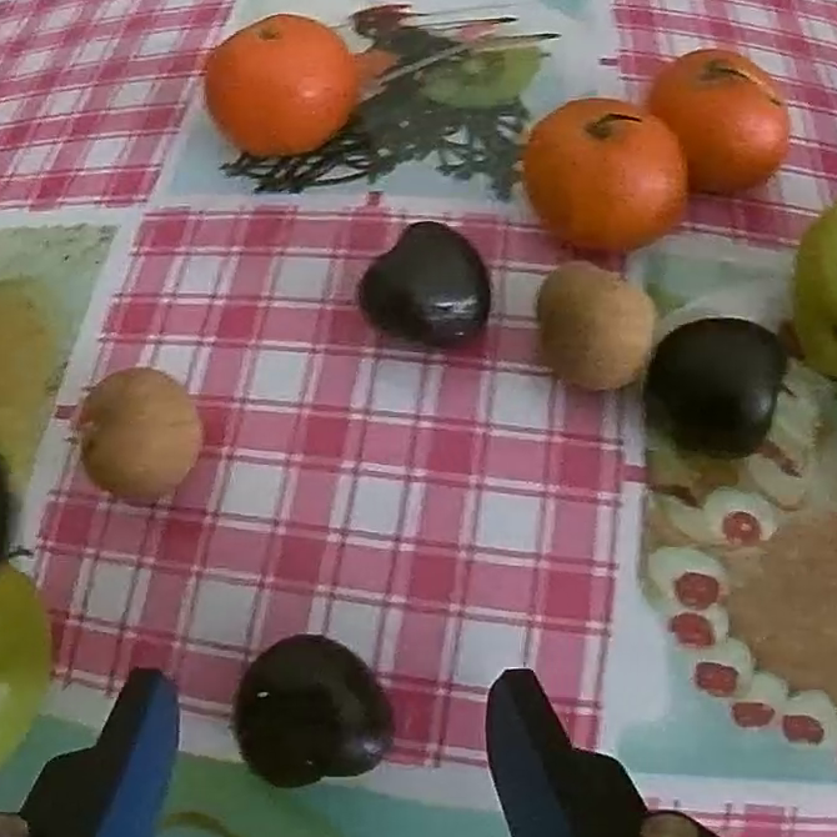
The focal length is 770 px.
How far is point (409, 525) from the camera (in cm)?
15.0
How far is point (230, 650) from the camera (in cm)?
14.7
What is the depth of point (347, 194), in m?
0.18
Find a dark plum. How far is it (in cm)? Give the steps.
Location: (311, 730)
Endpoints: (231, 725), (385, 693)
Apparent size = sqrt((385 - 231)^2 + (725 - 693)^2) = 157 px
Actual size ≈ 2.7 cm
Distance = focal length * actual size / apparent size = 770 * 2.7 / 157 = 13.2 cm
